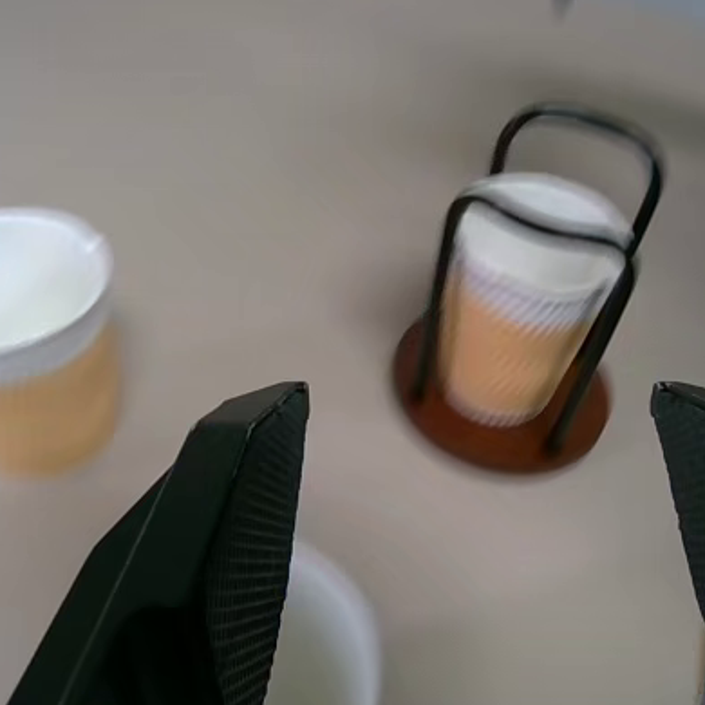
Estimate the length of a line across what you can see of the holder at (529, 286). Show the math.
Actual size ≈ 6.9 cm
Opposite edges: (437, 265), (623, 309)
Apparent size = √((623 − 437)² + (309 − 265)²) = 191 px
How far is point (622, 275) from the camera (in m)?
0.24
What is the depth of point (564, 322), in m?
0.26
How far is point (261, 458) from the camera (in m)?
0.08
